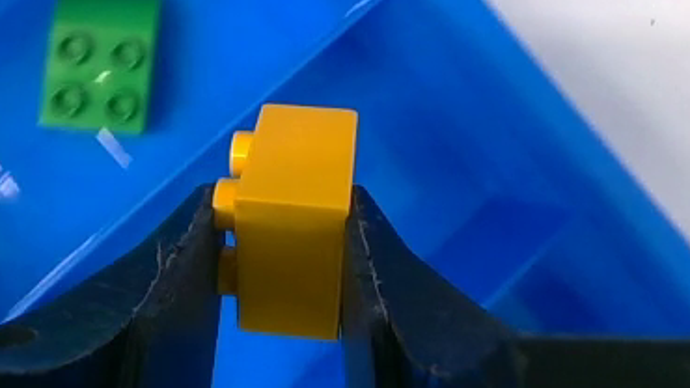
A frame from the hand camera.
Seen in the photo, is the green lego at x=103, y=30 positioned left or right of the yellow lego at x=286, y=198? Left
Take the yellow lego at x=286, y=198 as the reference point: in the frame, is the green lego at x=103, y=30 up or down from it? Up
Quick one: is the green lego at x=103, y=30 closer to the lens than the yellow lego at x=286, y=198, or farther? Farther
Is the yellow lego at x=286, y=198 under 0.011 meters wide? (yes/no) No
